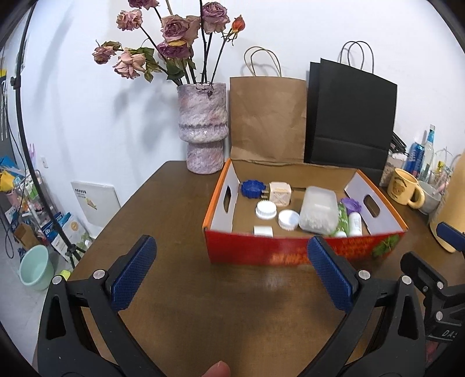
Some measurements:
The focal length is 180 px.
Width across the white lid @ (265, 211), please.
3.9 cm.
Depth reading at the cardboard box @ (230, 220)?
30.0 cm.
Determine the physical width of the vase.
12.1 cm.
